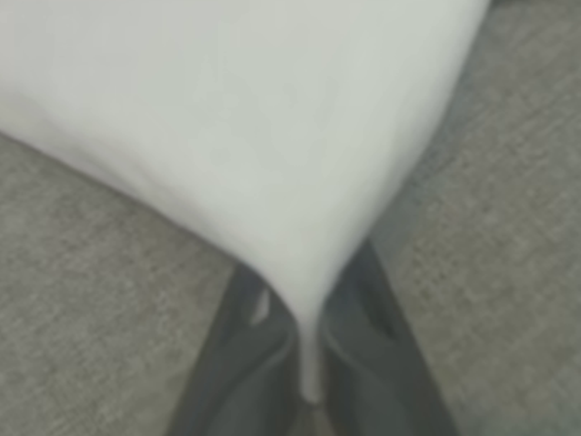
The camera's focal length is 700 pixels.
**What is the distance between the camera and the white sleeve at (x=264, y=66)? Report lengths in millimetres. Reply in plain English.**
The estimated depth of the white sleeve at (x=264, y=66) from the camera is 92mm.

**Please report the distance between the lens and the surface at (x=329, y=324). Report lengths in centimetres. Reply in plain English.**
The distance between the lens and the surface at (x=329, y=324) is 8.2cm.

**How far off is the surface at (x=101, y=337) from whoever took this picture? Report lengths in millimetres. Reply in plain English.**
The range from the camera to the surface at (x=101, y=337) is 96mm.

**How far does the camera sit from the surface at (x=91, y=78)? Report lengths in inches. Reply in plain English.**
The camera sees the surface at (x=91, y=78) at a depth of 3.8in.

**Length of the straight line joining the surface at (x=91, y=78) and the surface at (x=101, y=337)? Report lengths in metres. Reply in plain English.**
The surface at (x=101, y=337) lies at a distance from the surface at (x=91, y=78) of about 0.035m.

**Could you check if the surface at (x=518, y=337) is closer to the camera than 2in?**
No.

